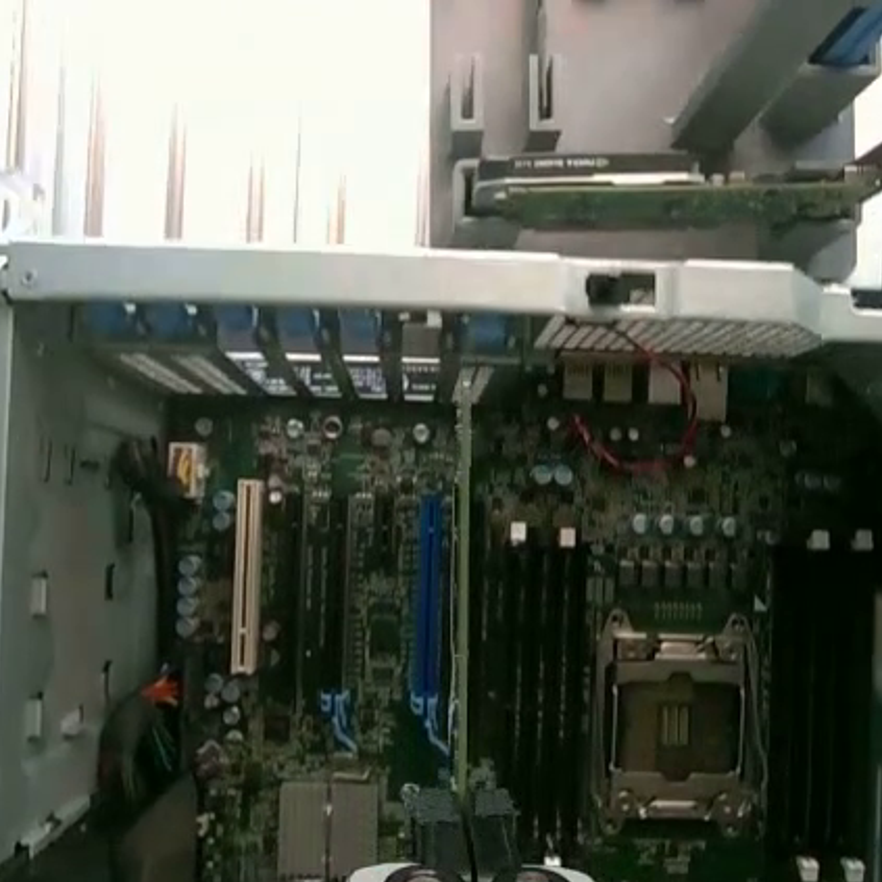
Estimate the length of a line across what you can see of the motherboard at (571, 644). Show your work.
Real size ≈ 31.2 cm
Edge pixels: (175, 631), (857, 655)
Apparent size = √((857 − 175)² + (655 − 631)²) = 682 px
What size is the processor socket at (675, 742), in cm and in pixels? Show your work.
Real size ≈ 8.4 cm
Edge pixels: (674, 817), (677, 634)
Apparent size = √((677 − 674)² + (817 − 634)²) = 183 px
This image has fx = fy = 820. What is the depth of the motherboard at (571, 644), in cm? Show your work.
Depth = focal length × real size ÷ apparent size = 820 × 31.2 ÷ 682 = 37.5 cm
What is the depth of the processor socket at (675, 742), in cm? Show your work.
Depth = focal length × real size ÷ apparent size = 820 × 8.4 ÷ 183 = 37.6 cm
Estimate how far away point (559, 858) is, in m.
0.37
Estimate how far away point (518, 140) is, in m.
0.39
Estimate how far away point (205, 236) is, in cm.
39.9
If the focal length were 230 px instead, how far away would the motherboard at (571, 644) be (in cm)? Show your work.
Depth = focal length × real size ÷ apparent size = 230 × 31.2 ÷ 682 = 10.5 cm
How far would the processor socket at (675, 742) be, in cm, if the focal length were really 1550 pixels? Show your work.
Depth = focal length × real size ÷ apparent size = 1550 × 8.4 ÷ 183 = 71.1 cm
